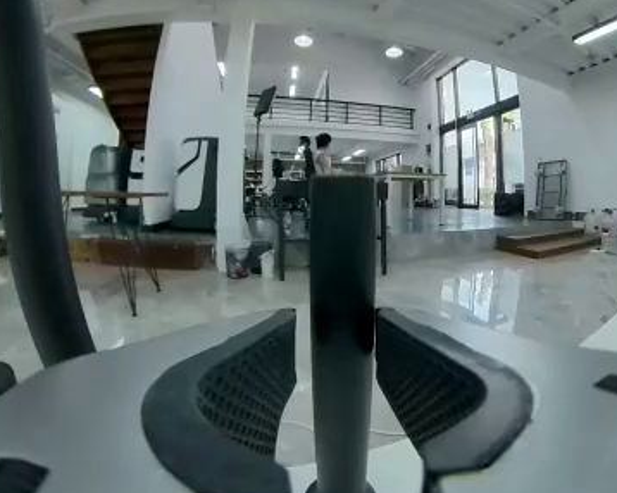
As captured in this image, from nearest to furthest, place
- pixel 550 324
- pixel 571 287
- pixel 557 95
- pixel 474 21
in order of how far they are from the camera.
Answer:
pixel 550 324 < pixel 571 287 < pixel 474 21 < pixel 557 95

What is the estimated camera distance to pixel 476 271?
2.31m

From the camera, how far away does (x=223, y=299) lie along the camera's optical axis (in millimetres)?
1944

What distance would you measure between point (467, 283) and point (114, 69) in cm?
500.8

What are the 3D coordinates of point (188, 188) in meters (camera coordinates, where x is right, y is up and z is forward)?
(-1.361, 0.603, 2.798)

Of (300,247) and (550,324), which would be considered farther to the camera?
(300,247)

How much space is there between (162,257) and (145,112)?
8.500ft

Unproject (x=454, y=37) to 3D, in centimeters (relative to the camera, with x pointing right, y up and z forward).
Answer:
(186.8, 263.8, 232.6)

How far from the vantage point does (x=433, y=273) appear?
2.40 metres

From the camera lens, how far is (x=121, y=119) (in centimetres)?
346.5

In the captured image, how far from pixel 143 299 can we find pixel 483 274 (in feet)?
9.39

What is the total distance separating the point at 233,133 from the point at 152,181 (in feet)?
3.51

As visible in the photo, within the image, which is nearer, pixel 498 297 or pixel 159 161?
pixel 498 297

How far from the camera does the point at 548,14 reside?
1.49 m

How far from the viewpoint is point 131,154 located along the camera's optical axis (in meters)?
3.19

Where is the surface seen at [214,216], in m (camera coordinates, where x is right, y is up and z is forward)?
(-1.024, 0.302, 2.791)

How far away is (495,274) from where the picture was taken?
7.127 ft

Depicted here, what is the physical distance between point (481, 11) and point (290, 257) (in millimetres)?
3635

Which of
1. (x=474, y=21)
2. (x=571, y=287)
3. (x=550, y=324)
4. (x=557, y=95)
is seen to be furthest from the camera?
(x=557, y=95)

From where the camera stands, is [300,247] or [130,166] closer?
[300,247]

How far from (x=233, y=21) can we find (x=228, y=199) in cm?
191.3

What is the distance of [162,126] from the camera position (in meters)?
2.56

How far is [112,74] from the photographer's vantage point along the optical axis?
2797 mm
